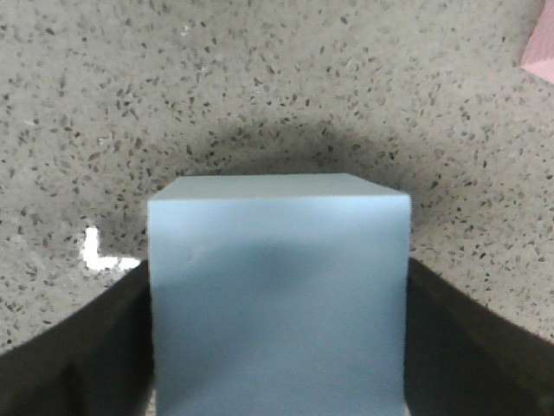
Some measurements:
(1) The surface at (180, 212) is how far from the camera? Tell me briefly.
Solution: It's about 9.4 centimetres away.
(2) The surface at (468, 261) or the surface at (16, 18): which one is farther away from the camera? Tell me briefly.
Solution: That's the surface at (468, 261).
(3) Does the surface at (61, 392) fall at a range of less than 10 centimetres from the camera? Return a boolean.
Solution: True
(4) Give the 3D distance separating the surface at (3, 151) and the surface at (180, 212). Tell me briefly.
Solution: My estimate is 9.0 centimetres.
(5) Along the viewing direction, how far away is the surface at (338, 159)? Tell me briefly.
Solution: It's roughly 15.9 centimetres from the lens.
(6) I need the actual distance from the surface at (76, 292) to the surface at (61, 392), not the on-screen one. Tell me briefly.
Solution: Straight line: 9.7 centimetres.
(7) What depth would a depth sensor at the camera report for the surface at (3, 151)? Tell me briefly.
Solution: The camera is 14.5 centimetres from the surface at (3, 151).
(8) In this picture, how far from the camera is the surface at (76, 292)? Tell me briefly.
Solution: Estimated at 15.3 centimetres.
